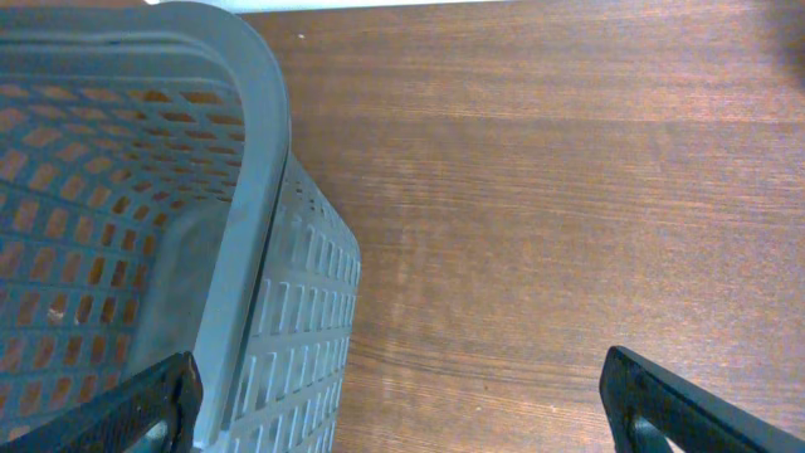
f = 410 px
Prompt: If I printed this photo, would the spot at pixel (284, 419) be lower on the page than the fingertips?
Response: Yes.

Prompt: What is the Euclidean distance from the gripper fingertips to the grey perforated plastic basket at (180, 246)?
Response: 0.436 metres.

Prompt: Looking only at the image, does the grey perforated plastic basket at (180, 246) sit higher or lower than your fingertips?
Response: Higher.

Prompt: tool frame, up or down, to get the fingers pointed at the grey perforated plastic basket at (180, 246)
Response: Down.

